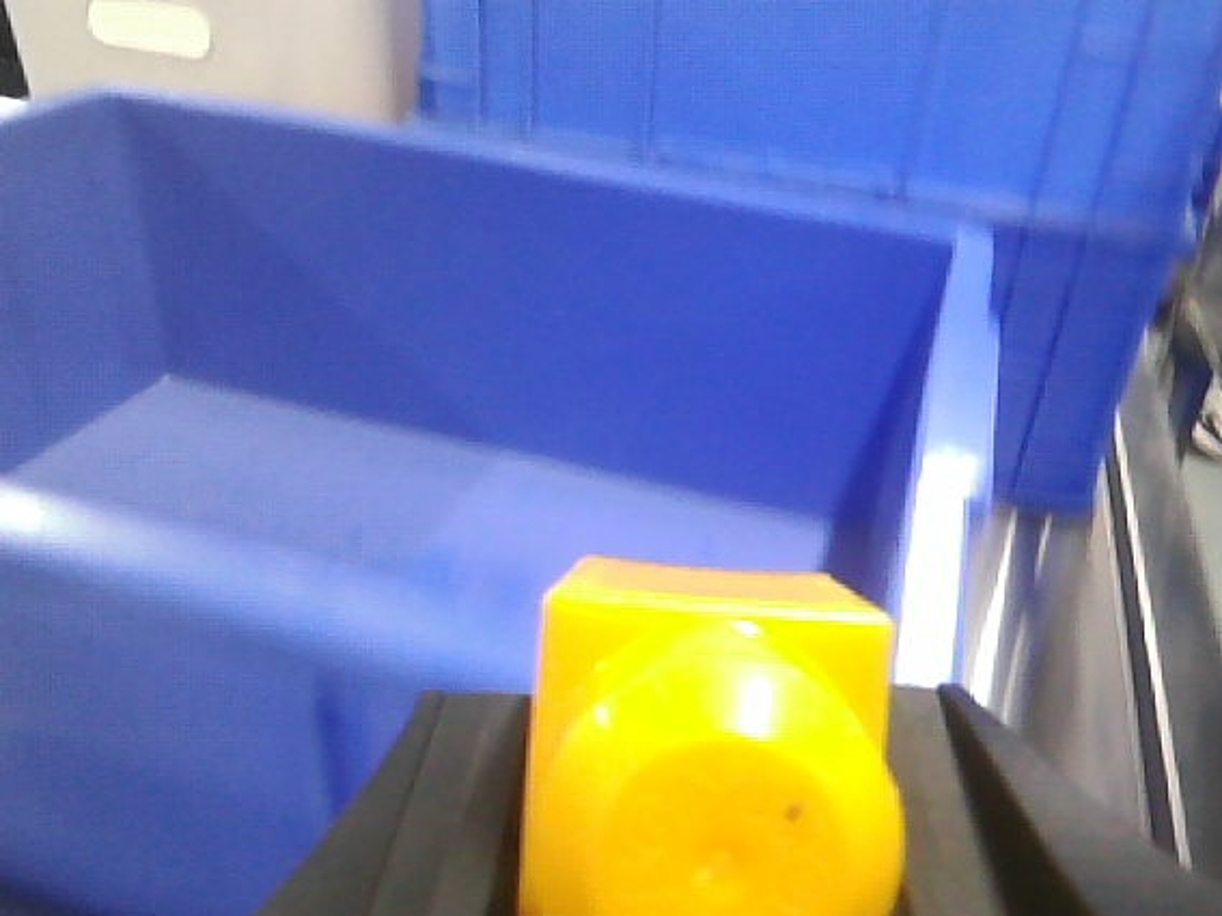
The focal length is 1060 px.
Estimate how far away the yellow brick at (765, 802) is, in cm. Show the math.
Real span ≈ 3.0 cm
Edge pixels: (523, 795), (900, 806)
Span in pixels = √((900 − 523)² + (806 − 795)²) = 377 px
Distance = focal length × real span / span in pixels = 1060 × 3.0 / 377 = 8.4 cm
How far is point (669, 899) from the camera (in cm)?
7.8
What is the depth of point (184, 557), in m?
0.240
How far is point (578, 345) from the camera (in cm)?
56.2
